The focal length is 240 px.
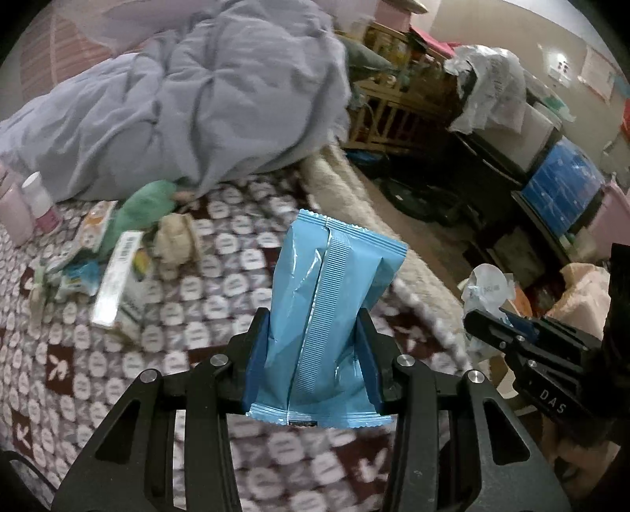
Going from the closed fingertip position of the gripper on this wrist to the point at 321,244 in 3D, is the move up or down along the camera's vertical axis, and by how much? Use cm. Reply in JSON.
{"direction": "up", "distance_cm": 4.1}

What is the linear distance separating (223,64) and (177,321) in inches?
11.97

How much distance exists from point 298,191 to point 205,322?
0.206 metres

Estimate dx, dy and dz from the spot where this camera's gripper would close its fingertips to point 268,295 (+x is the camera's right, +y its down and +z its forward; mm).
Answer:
(-42, 2, 101)

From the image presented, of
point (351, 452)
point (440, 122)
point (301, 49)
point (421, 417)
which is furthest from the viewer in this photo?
point (440, 122)

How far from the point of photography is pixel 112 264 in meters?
0.172

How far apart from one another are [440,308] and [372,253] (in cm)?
15.0

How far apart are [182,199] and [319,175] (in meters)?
0.179

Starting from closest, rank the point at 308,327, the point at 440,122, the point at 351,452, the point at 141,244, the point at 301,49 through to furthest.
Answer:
the point at 308,327 → the point at 351,452 → the point at 141,244 → the point at 301,49 → the point at 440,122

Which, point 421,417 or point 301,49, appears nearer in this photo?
point 421,417

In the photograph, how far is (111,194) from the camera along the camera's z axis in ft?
0.820

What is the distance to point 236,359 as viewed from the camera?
78 mm

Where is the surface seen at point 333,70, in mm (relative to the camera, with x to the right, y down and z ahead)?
(28, -237, 240)

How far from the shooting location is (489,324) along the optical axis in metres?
0.128

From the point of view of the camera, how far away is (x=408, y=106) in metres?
0.948

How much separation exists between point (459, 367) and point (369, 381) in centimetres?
16.8

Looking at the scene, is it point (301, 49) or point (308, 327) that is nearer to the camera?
point (308, 327)

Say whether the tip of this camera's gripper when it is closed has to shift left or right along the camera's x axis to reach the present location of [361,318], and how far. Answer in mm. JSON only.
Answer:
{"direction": "right", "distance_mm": 23}

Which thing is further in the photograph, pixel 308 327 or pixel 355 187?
pixel 355 187

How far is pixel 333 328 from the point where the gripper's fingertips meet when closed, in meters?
0.024

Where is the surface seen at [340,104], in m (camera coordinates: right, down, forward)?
(0.037, -0.197, 0.267)

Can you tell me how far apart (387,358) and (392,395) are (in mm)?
16

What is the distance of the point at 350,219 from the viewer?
0.893 ft

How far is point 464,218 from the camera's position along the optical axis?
127.5cm

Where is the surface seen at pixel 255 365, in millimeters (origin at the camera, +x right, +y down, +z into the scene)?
(-20, 39, 81)

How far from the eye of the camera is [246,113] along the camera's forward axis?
24.0 cm

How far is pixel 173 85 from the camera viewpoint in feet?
0.707
